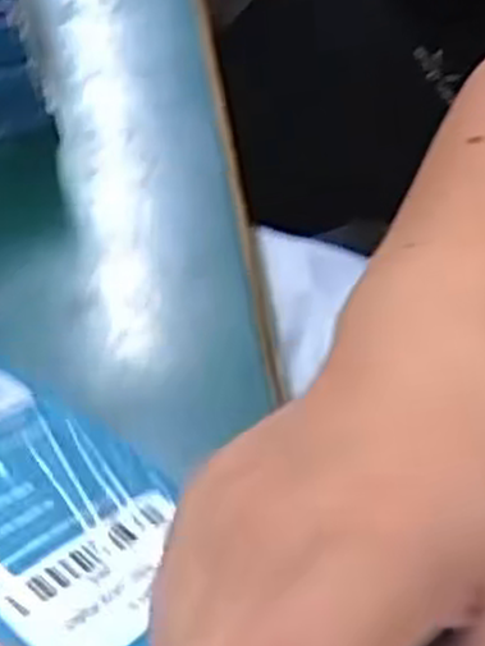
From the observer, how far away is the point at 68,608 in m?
0.23

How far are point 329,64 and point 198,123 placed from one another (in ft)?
0.94

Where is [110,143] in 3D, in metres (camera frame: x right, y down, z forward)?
(-0.056, -0.076, 0.402)

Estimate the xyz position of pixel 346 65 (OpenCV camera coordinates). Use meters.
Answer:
(0.073, -0.181, 0.671)

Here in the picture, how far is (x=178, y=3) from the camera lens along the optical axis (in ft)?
1.48

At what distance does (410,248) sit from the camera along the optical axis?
0.28m

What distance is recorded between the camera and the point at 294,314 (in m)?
0.51

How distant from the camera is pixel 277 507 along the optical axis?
0.633 feet

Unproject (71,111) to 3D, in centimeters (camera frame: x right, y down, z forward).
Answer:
(-7.5, -9.2, 41.1)

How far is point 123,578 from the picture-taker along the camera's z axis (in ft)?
0.81

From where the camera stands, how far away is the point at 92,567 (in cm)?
24.5

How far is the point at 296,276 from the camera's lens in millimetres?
530

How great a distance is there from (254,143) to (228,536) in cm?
53.5

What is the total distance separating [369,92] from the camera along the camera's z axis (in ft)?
2.24
